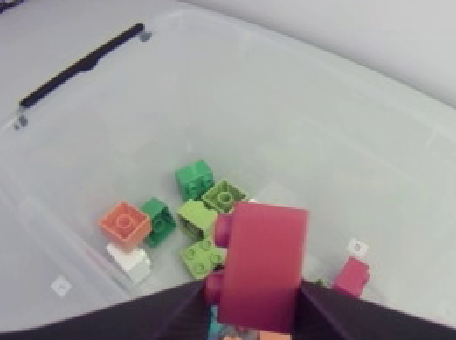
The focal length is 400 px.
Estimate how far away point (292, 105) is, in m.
0.27
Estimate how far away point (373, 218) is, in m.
0.29
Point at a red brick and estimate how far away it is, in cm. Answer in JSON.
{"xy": [262, 260], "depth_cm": 9.5}
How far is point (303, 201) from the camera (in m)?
0.33
